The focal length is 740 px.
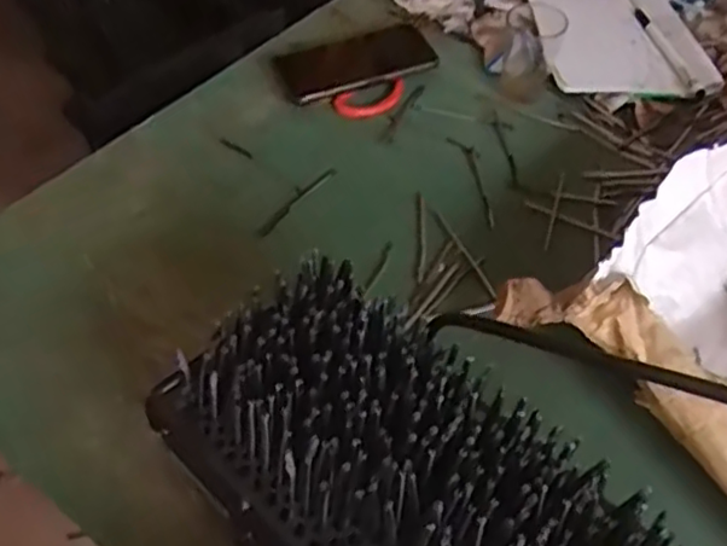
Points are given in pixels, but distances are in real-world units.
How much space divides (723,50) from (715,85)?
89 mm

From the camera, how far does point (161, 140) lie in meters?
0.694

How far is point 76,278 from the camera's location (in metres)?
0.590

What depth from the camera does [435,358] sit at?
407 mm

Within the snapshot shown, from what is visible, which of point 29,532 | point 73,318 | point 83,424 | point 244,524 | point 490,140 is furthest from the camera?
point 29,532

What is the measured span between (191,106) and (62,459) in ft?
1.209

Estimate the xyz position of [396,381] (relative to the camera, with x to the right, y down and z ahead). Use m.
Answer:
(0.018, 0.058, 0.397)

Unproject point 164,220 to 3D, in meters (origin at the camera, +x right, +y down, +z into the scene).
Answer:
(-0.173, -0.046, 0.641)

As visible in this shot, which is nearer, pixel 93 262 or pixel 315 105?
pixel 93 262

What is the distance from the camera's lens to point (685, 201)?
1.989 feet

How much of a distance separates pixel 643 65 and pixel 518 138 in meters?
0.167

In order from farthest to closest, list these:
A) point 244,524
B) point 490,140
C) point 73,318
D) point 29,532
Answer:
point 29,532 > point 490,140 > point 73,318 > point 244,524

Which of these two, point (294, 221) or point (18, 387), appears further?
point (294, 221)

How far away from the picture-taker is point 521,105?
75.7 centimetres

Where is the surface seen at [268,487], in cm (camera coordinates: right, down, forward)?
(-5.3, 12.0, 41.1)

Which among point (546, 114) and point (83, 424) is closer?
point (83, 424)

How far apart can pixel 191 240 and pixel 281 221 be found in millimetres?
79

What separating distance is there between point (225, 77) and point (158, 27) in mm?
540

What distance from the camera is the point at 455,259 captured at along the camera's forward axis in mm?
624

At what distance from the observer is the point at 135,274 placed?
60.8cm

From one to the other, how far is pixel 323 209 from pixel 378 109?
154 millimetres

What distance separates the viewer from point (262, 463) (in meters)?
0.411

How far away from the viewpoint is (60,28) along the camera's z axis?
4.073 feet
